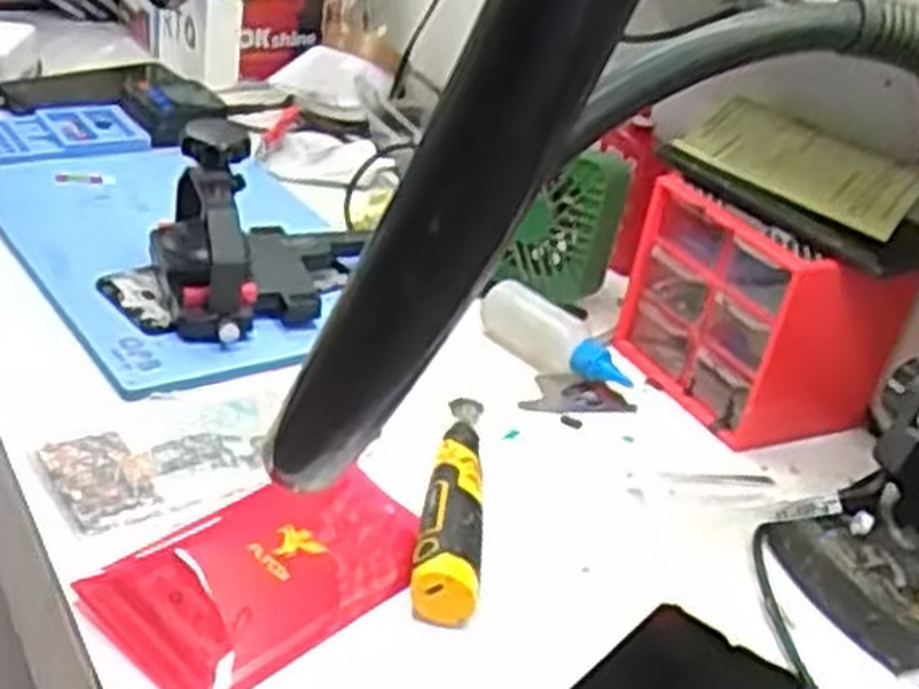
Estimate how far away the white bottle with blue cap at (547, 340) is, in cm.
70.1
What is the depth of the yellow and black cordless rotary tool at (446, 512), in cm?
55.7
